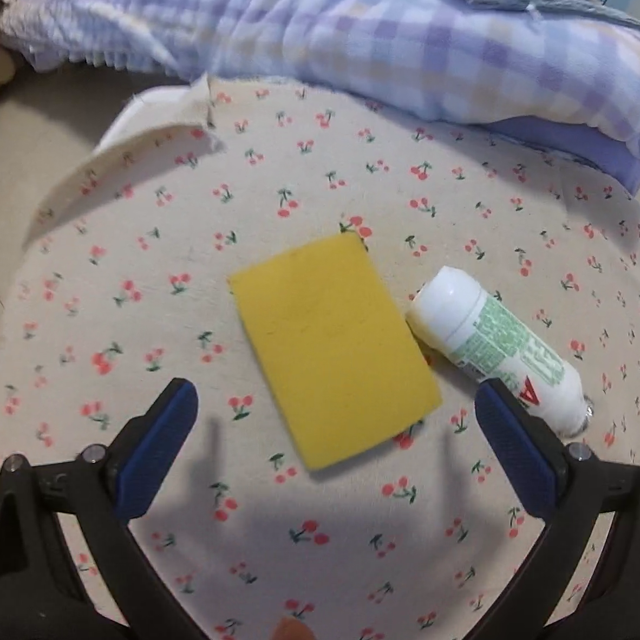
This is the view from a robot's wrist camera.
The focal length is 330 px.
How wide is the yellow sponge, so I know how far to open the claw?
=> 2.3 in.
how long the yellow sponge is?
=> 3.3 in.
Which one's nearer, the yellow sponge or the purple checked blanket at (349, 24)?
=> The yellow sponge.
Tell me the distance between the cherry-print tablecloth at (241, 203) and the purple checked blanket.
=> 6.3 in.
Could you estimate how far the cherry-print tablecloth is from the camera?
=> 7.1 in.
